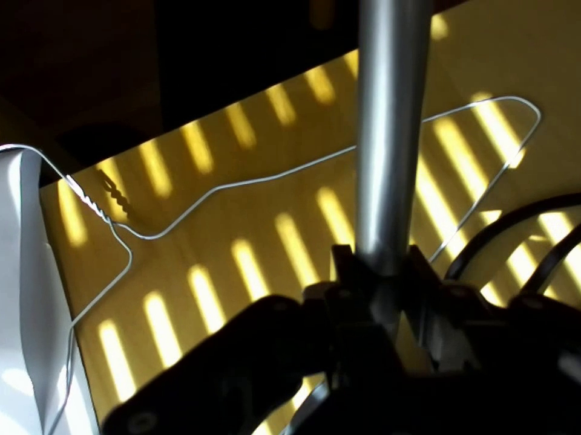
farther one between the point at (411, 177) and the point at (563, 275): The point at (563, 275)
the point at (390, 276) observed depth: 0.152m
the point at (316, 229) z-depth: 0.256m
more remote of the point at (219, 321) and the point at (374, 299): The point at (219, 321)
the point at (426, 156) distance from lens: 0.265m
